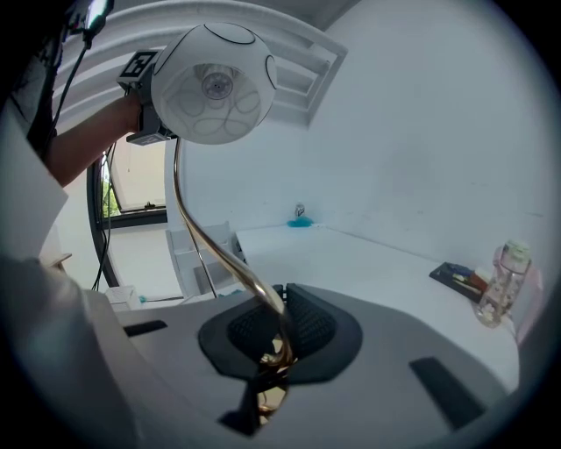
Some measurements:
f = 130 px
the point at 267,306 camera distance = 8.2cm
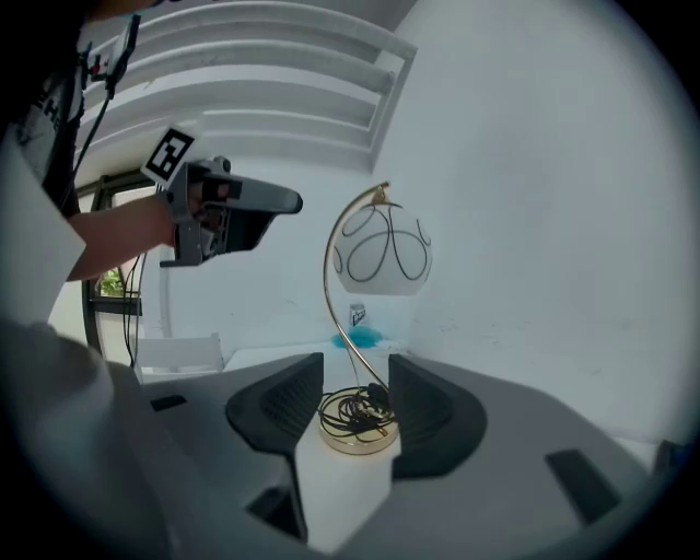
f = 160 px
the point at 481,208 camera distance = 30.4cm
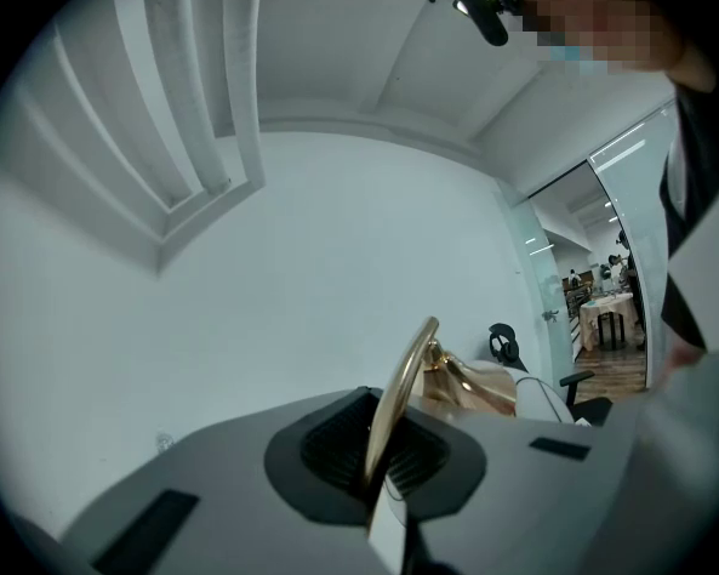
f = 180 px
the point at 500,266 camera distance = 116.6cm
